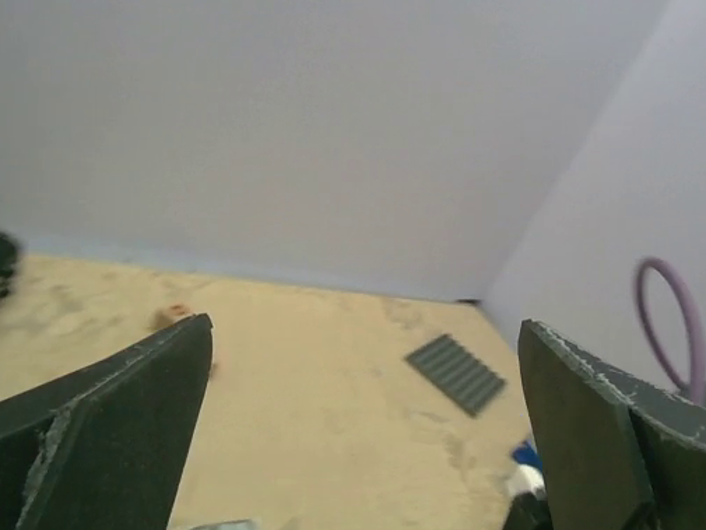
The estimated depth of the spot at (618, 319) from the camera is 83.8 centimeters.
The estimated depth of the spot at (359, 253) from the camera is 87.9 centimeters.
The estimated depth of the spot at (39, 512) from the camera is 7.9 centimeters.
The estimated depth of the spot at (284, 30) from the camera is 62.1 centimeters.
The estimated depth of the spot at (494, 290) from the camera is 106.9 centimeters.
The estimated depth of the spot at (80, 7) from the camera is 54.0 centimeters.
